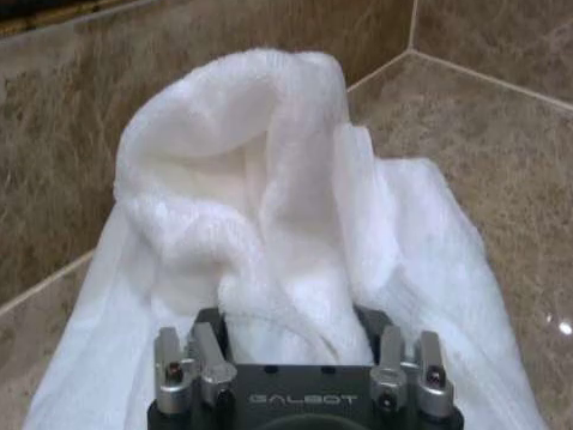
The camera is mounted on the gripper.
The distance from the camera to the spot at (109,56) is 0.240 m.
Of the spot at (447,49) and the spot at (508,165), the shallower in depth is the spot at (508,165).
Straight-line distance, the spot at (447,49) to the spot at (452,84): 0.048 m.
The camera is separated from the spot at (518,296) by 0.259 m.
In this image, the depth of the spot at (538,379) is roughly 0.222 m.
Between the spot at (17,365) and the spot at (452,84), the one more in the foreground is the spot at (17,365).
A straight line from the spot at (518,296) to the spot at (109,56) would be 0.286 m long.
